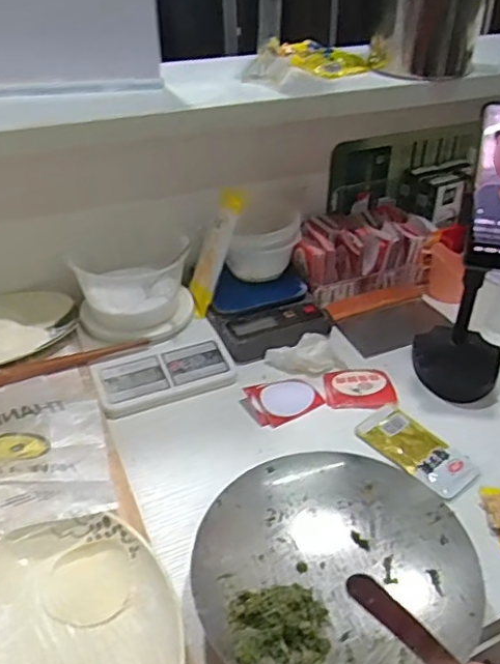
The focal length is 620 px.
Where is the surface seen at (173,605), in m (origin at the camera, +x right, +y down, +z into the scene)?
(-0.055, 0.200, 0.458)

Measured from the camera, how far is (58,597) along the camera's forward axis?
18.92 inches

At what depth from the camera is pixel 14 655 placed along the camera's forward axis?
44.2cm

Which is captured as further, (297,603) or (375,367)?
(375,367)

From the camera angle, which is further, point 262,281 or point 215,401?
point 262,281

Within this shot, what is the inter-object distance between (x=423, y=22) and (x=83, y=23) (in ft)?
1.325

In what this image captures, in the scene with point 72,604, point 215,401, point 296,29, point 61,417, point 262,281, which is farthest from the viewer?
point 296,29

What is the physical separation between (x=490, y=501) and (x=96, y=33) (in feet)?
2.119

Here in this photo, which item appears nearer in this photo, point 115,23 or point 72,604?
point 72,604

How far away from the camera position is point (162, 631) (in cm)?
44.6

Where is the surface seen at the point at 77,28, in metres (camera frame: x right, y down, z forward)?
(-0.194, -0.341, 0.687)

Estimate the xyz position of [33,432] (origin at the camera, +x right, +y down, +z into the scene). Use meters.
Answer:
(-0.215, 0.100, 0.622)

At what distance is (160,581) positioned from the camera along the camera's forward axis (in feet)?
1.556

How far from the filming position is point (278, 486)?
57.2 centimetres

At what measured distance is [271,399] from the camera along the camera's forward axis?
690 millimetres

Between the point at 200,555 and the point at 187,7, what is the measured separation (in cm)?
219.8

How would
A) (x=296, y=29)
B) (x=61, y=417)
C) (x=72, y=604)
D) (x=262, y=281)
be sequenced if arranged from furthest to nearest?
(x=296, y=29) → (x=262, y=281) → (x=61, y=417) → (x=72, y=604)

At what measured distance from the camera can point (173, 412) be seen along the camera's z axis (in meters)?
0.689

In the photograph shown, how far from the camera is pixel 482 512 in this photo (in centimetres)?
57.5

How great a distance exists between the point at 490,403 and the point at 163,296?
0.407 meters

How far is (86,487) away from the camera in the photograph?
0.546 meters

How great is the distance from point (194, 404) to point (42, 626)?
0.287 metres

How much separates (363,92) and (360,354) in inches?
13.35
